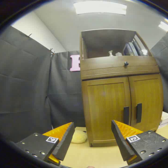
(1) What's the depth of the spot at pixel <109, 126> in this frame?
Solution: 23.0 cm.
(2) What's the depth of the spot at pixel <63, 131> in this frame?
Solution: 8.8 cm.
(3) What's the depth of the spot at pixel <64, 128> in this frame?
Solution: 10.0 cm.
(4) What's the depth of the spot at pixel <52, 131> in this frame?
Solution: 8.4 cm.
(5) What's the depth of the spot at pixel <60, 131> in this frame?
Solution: 8.7 cm.
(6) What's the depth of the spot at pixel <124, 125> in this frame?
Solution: 9.1 cm.
